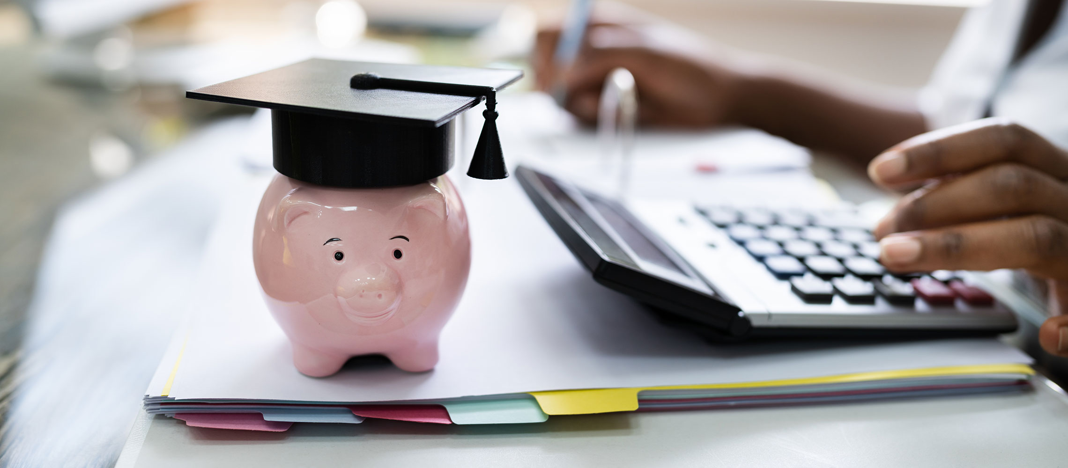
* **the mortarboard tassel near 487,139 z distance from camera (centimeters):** 26
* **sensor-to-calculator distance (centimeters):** 34
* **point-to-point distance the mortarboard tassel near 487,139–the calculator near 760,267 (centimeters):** 14
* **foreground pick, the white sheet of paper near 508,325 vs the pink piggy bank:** pink piggy bank
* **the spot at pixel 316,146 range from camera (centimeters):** 25
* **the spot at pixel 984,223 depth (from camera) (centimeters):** 33
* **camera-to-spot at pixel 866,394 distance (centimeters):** 29
